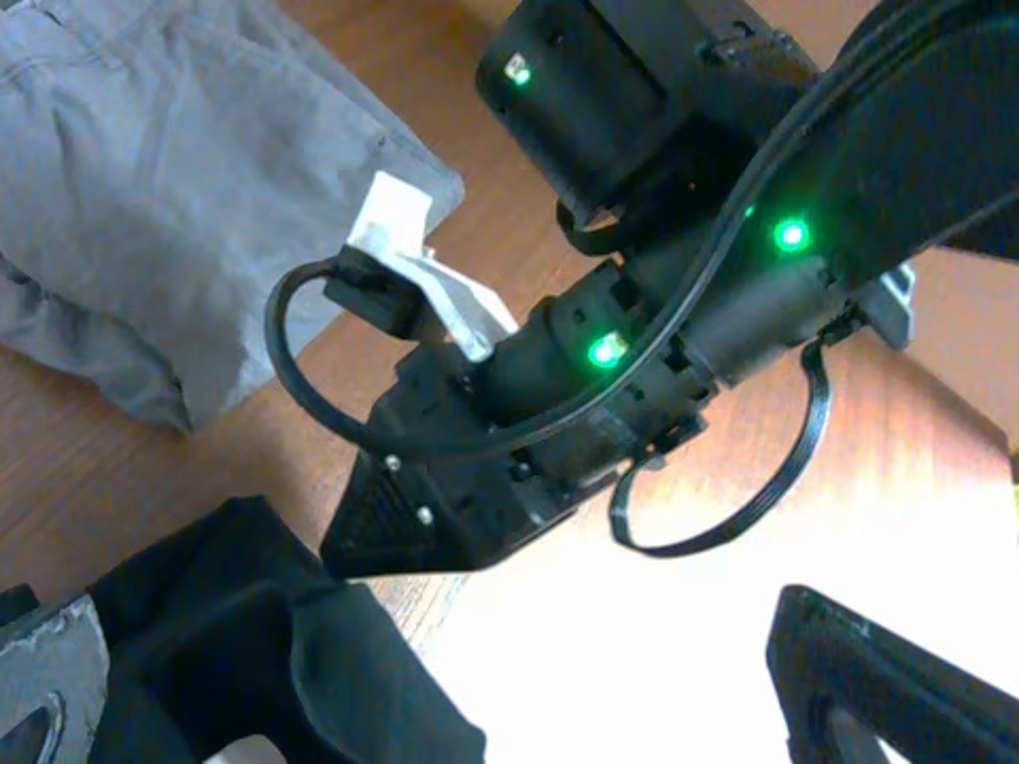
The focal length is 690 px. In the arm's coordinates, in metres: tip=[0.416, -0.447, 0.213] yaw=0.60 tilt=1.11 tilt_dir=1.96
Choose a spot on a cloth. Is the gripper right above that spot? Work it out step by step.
Cloth: at (96, 155)
Spot straight below the gripper: below the picture
Error right in the picture ≈ -0.108 m
Error up in the picture ≈ 0.239 m
Picture right, in the arm's axes = (cos(yaw), sin(yaw)) = (cos(0.60), sin(0.60)) = (0.825, 0.565)
Picture up, in the arm's axes = (-sin(yaw), cos(yaw)) = (-0.565, 0.825)
Move = error right × picture right + error up × picture up = -0.108 × (0.825, 0.565) + 0.239 × (-0.565, 0.825) = (-0.224, 0.136) m
Goal = tip + move = (0.416, -0.447) + (-0.224, 0.136) = (0.192, -0.311) m
Length of the move = √((-0.224)² + 0.136²) = 0.262 m
Lined up (within 0.02 m)? 0.262 ≥ 0.02, so no
